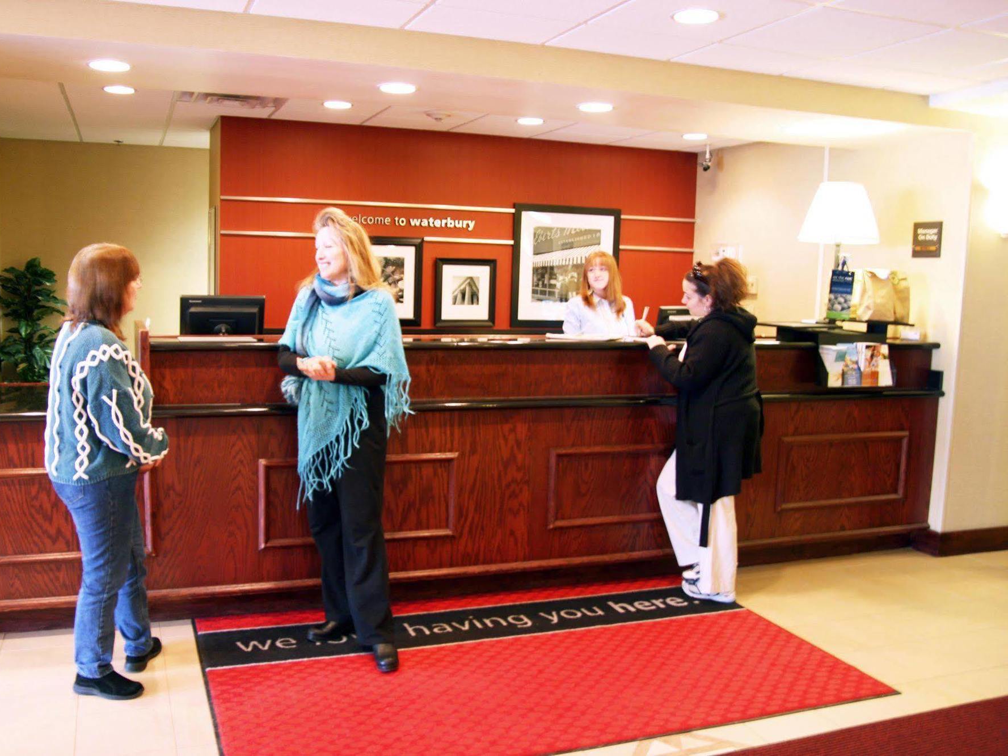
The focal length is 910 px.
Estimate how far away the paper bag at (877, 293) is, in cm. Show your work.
Edge pixels: (853, 297), (910, 297)
Physical size: about 30.7 cm
Size in the image = 910 - 853 = 57 px
Distance = focal length * physical size / size in the image = 910 * 30.7 / 57 = 490.1 cm
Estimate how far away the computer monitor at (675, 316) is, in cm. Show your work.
Edge pixels: (656, 321), (693, 317)
Physical size: about 23.0 cm
Size in the image = sqrt((693 - 656)^2 + (321 - 317)^2) = 37 px
Distance = focal length * physical size / size in the image = 910 * 23.0 / 37 = 565.7 cm
